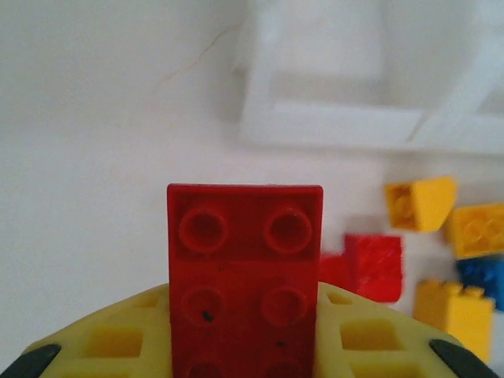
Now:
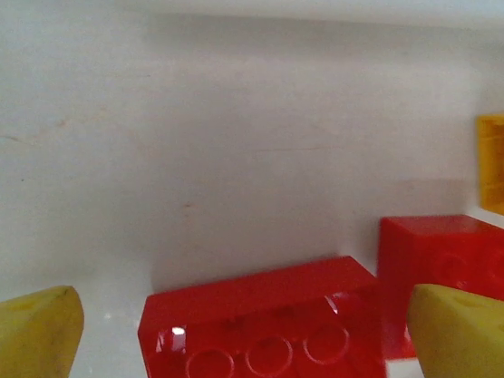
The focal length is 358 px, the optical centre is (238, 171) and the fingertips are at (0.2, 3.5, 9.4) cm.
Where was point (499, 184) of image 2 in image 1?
[397, 216]
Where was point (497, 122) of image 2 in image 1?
[393, 187]
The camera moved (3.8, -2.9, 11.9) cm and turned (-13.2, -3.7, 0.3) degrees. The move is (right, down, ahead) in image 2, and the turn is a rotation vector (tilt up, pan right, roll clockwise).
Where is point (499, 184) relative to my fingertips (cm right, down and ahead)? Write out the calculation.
In image 1: (397, 216)
Lens distortion: small
With the camera's turn undone = (397, 216) rotated by (13.2, 3.7, -0.3) degrees = (425, 132)
Disparity in x = 425 - 499 = -74 px
Pixels from centre = 425 - 238 = 187 px
Depth = (focal length * move right - pixels from centre * move ahead) / disparity = (358 * 3.8 - 187 * 11.9) / (-74) = (1360.4 - 2225.3) / (-74) = -864.9 / (-74) = 11.7 cm
Right of the camera ≈ 8.7 cm
Down from the camera ≈ 0.4 cm
Offset = (right, down, depth) - fingertips = (8.7, 0.4, 11.7) - (0.2, 3.5, 9.4) = (8.5, -3.1, 2.3) cm
Between the fingers? no
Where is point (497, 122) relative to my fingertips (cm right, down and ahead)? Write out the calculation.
In image 1: (393, 187)
Lens distortion: small
With the camera's turn undone = (393, 187) rotated by (13.2, 3.7, -0.3) degrees = (424, 102)
Disparity in x = 424 - 497 = -73 px
Pixels from centre = 424 - 238 = 186 px
Depth = (focal length * move right - pixels from centre * move ahead) / disparity = (358 * 3.8 - 186 * 11.9) / (-73) = (1360.4 - 2213.4) / (-73) = -853 / (-73) = 11.7 cm
Right of the camera = (x - centre x) * depth / focal length = (497 - 238) * 11.7 / 358 = 8.5 cm
Down from the camera = (y - centre y) * depth / focal length = (122 - 171) * 11.7 / 358 = -1.6 cm
Offset = (right, down, depth) - fingertips = (8.5, -1.6, 11.7) - (0.2, 3.5, 9.4) = (8.3, -5.1, 2.3) cm
Between the fingers? no
